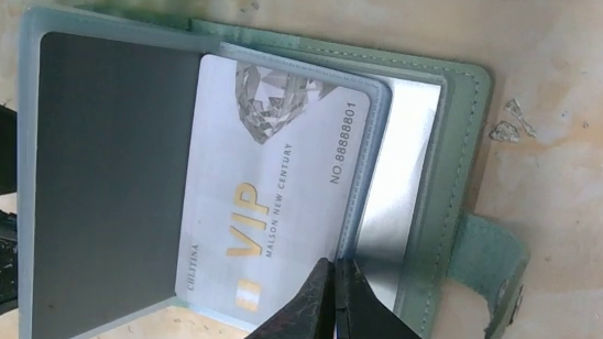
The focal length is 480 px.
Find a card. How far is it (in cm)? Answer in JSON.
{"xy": [277, 121], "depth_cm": 14.8}
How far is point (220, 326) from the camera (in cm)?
18.5
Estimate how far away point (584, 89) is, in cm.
12.2
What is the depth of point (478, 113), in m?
0.133
